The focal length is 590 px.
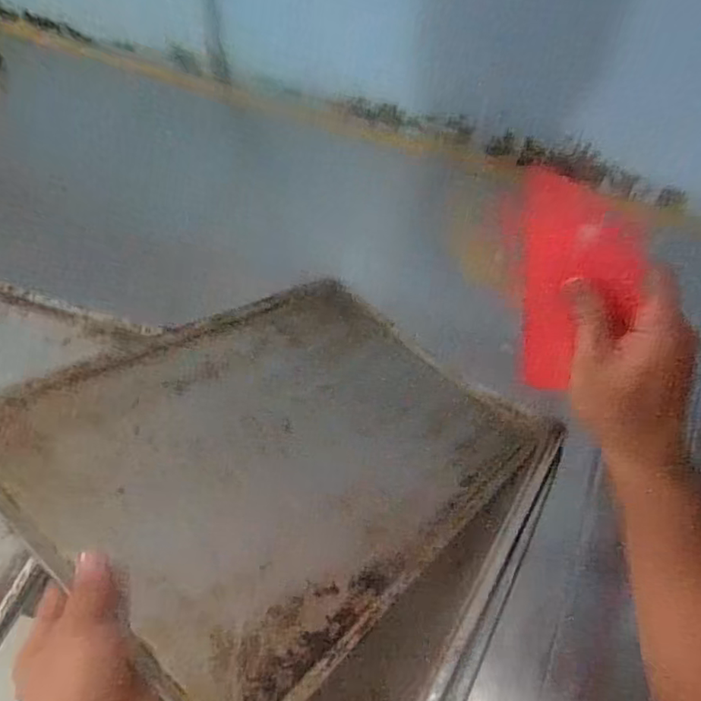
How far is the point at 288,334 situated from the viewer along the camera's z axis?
0.645 meters

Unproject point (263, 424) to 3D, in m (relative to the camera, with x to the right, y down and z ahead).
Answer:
(-0.079, 0.070, 0.551)

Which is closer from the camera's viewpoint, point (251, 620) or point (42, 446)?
point (251, 620)

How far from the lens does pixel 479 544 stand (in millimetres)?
577

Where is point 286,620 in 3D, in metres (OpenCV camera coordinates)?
(-0.045, 0.192, 0.406)

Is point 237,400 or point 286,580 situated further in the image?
point 237,400

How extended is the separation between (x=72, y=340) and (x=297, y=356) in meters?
0.290

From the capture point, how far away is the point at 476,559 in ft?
1.878

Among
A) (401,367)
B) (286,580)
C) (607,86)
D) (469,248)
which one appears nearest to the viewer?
(286,580)

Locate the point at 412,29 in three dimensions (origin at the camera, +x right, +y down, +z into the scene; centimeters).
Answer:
(9.3, -46.2, 90.9)

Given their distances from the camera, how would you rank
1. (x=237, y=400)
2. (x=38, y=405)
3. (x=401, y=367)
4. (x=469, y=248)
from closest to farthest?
(x=38, y=405)
(x=237, y=400)
(x=401, y=367)
(x=469, y=248)

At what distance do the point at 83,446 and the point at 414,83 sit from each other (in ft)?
2.413

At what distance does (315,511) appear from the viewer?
49.2 cm

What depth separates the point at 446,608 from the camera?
55.3cm

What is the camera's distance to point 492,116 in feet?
2.988

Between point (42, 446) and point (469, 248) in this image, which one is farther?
point (469, 248)

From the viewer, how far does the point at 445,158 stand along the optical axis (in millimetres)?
962

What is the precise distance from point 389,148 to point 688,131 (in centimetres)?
44.0

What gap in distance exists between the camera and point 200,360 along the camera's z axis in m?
0.583

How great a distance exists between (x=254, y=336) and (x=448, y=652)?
37.0 cm

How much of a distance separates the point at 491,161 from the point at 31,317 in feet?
2.220

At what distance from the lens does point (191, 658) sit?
0.369m

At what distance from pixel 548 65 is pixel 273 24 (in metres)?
0.419
